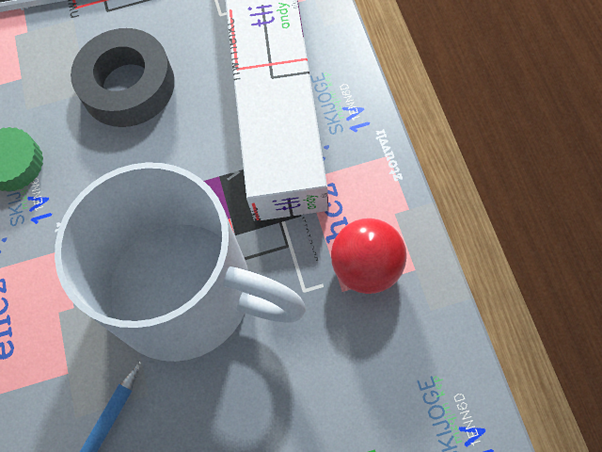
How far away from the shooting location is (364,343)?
37.2 centimetres

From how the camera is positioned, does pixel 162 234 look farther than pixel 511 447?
Yes

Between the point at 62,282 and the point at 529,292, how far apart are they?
107.1cm

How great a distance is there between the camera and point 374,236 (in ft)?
1.155

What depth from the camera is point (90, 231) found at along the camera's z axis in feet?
1.146

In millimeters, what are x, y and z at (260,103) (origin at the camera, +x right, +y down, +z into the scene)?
(-23, -69, 392)

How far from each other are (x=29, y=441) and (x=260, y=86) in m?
0.227

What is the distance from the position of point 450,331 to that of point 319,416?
0.270ft

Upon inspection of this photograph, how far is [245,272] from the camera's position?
32.0 centimetres

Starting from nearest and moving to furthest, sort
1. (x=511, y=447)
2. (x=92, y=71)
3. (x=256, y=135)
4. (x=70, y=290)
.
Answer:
1. (x=70, y=290)
2. (x=511, y=447)
3. (x=256, y=135)
4. (x=92, y=71)

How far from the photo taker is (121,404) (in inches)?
14.26

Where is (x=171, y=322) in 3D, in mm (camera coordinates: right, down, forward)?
(-57, 43, 308)

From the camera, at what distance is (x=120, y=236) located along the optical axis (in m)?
0.380

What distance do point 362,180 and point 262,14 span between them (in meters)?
0.115

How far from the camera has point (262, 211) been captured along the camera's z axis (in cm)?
39.0

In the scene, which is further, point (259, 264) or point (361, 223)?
point (259, 264)

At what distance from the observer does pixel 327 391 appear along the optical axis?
0.364 meters

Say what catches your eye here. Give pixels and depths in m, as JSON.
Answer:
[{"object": "ball", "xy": [369, 255], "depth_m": 0.349}]
